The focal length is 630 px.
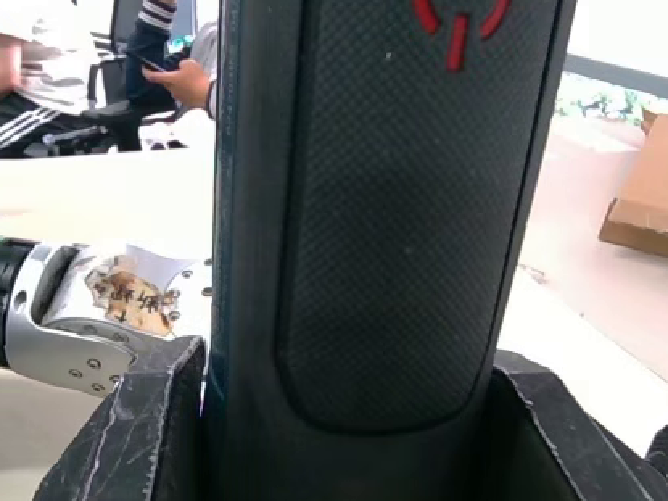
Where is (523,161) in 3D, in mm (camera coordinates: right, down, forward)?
(19, -9, 65)

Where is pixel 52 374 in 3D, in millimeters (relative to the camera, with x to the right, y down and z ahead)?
(-112, 49, 242)

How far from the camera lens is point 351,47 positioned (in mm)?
57

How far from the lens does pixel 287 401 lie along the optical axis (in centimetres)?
6.7

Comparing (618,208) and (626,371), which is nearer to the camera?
(626,371)

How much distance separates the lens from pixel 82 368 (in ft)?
0.79

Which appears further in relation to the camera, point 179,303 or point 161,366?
point 179,303

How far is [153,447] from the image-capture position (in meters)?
0.06

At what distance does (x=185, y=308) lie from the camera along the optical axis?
0.25 meters

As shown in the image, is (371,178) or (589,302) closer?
(371,178)

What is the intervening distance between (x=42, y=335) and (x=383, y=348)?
0.669 feet

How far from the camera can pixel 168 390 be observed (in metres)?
0.07

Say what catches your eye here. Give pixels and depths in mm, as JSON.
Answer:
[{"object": "electric screwdriver", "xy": [391, 210], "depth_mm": 60}]

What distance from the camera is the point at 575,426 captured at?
0.226 feet

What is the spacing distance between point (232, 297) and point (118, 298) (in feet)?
0.63

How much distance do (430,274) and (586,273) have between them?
1.459ft

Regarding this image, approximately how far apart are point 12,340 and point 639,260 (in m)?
0.45

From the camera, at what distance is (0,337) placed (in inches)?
9.24
